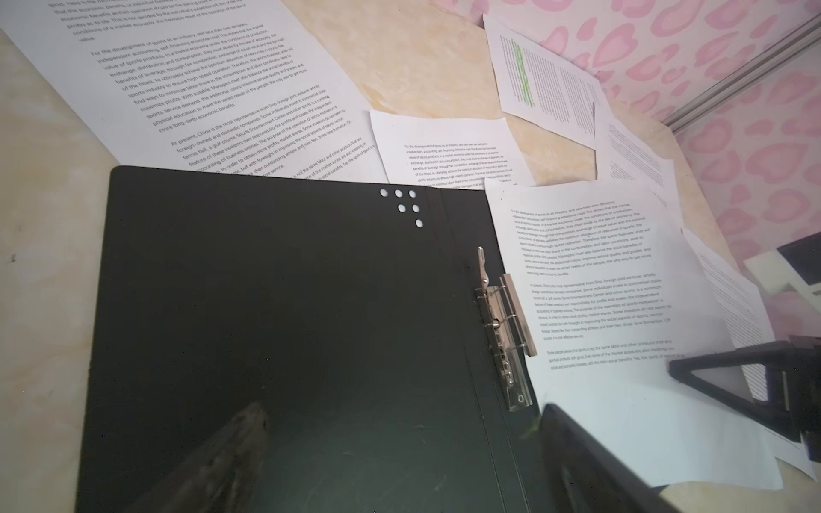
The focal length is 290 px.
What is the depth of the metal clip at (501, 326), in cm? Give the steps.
Real span ≈ 3.4 cm
Edges: (486, 331), (525, 320)
Span in pixels = √((525 − 486)² + (331 − 320)²) = 41 px
Distance from the camera = focal length × real span / span in pixels = 290 × 3.4 / 41 = 24.0 cm
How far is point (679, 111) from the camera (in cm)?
66.6
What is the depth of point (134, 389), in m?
0.152
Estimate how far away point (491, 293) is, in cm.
26.5
